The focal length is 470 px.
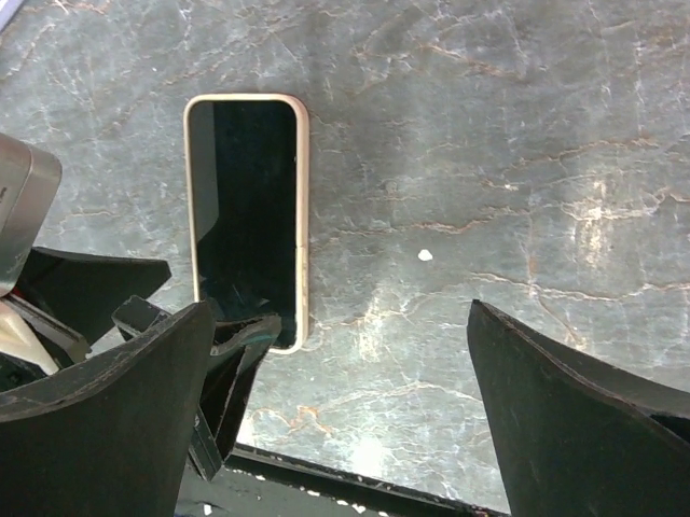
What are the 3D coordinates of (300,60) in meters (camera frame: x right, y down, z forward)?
(-0.024, -0.107, 0.250)

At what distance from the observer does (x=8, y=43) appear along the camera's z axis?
322 mm

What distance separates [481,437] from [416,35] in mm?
219

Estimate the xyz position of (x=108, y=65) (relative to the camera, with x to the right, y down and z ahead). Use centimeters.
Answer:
(-15.1, -12.4, 29.5)

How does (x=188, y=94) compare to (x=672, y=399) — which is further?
(x=188, y=94)

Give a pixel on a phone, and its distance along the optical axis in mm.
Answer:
(247, 215), 269 mm

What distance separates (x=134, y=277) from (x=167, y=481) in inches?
6.70

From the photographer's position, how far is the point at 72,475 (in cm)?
7.3

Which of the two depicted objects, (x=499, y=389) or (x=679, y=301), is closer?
(x=499, y=389)

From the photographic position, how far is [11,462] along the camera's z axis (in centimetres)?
6.0

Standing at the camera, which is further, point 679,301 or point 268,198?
point 268,198

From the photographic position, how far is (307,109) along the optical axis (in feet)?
0.835

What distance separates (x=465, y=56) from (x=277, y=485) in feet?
0.973

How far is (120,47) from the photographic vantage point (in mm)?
289

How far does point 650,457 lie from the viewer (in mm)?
61

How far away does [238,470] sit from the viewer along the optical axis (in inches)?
13.23

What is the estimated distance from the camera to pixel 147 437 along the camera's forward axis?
0.328 feet

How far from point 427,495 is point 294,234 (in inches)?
7.11
